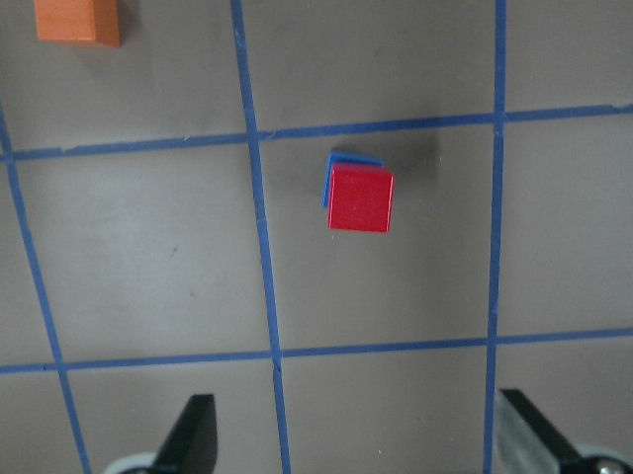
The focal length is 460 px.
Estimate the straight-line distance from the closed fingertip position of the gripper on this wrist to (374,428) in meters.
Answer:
0.413

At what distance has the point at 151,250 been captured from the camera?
0.481m

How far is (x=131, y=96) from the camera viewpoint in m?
0.440

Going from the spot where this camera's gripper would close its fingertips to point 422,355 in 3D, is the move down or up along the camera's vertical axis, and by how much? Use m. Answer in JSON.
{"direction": "down", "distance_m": 0.073}

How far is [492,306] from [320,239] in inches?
7.78

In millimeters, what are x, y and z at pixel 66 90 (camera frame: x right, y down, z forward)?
(-241, -141, 439)

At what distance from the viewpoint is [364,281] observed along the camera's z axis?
48.7 cm

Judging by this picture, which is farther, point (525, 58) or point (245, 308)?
point (245, 308)

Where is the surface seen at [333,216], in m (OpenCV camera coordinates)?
(0.012, -0.016, 0.369)

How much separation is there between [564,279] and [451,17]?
0.289 meters

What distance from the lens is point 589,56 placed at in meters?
0.424

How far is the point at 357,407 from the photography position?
0.528 meters

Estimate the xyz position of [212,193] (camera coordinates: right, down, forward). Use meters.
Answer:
(-0.107, -0.044, 0.464)

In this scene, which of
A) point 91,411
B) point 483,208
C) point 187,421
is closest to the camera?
point 187,421

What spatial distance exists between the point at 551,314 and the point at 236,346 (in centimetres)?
34.3

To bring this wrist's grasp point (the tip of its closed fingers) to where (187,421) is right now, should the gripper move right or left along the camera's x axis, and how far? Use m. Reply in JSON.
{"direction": "left", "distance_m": 0.048}

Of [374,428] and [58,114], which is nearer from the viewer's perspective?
[58,114]

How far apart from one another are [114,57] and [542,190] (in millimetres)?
433

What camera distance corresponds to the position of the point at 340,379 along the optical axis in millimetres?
519

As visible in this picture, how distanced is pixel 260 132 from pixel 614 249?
38.0cm

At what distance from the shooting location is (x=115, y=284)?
0.492m

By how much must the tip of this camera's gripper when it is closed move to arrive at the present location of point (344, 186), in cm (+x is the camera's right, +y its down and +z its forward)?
(0.9, -9.8, 20.2)

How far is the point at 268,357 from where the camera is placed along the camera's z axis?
513mm

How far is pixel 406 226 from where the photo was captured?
47.0cm

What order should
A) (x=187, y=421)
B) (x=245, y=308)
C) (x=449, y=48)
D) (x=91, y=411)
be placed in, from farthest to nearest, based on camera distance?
(x=91, y=411) → (x=245, y=308) → (x=449, y=48) → (x=187, y=421)

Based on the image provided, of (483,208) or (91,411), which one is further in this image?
(91,411)

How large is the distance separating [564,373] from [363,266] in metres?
0.260
